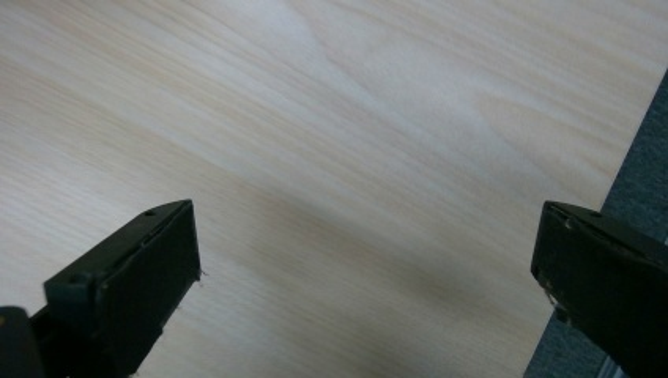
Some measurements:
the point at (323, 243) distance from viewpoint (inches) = 4.7
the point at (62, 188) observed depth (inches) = 4.7
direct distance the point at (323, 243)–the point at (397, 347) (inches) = 1.7
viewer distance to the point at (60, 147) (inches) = 4.7
